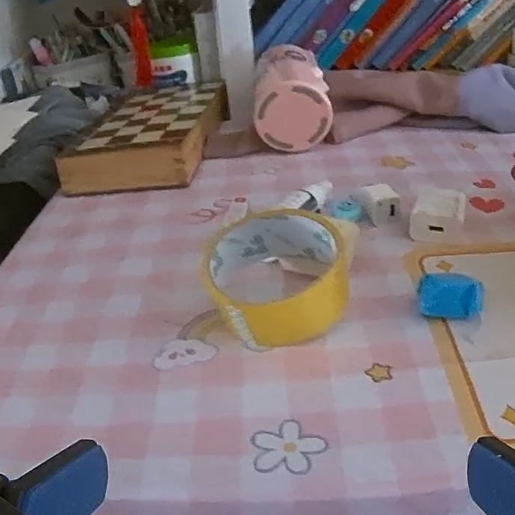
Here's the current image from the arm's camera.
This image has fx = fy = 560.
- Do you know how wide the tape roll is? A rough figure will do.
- 9 cm
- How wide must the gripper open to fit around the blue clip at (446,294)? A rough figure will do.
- 3 cm
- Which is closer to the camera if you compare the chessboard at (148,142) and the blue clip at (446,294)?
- the blue clip
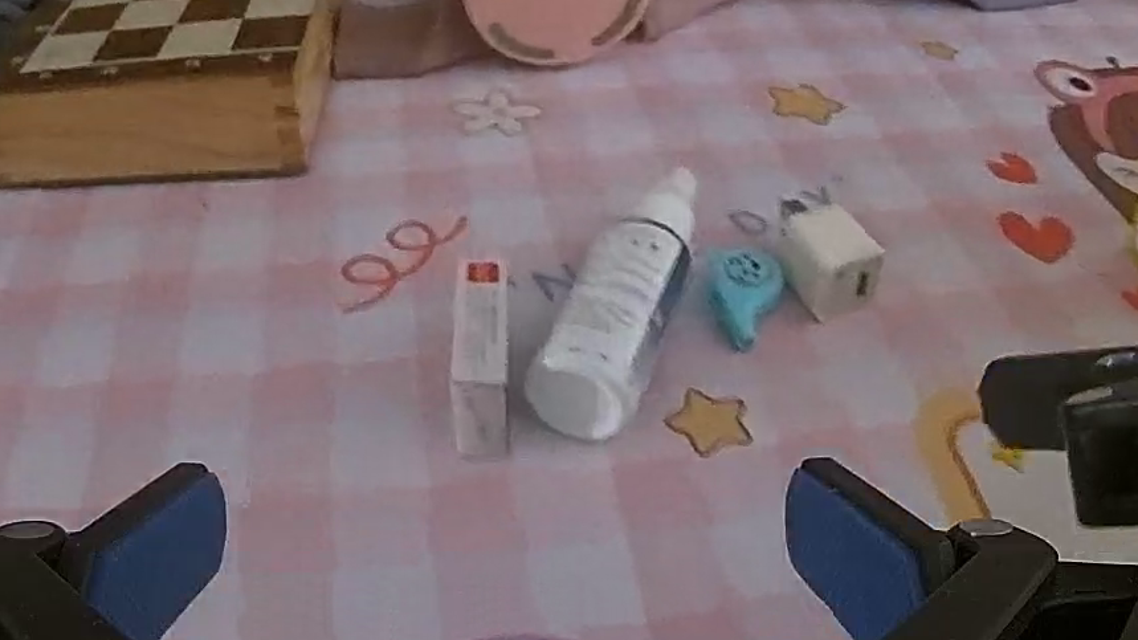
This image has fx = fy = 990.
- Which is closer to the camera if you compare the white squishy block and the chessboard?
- the white squishy block
